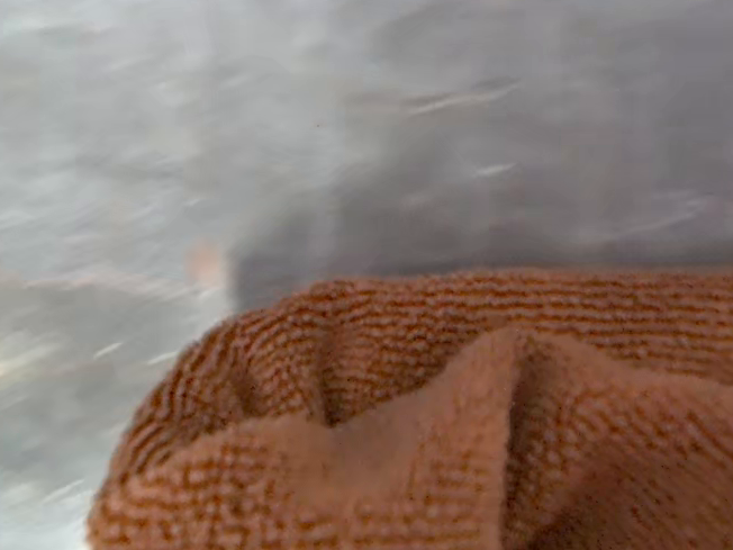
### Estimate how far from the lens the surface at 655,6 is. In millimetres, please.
~93 millimeters

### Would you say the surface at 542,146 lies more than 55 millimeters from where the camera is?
yes

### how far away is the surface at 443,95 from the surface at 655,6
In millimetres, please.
~27 millimeters

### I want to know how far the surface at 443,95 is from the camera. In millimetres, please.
~97 millimeters

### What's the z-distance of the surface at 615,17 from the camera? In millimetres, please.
~93 millimeters

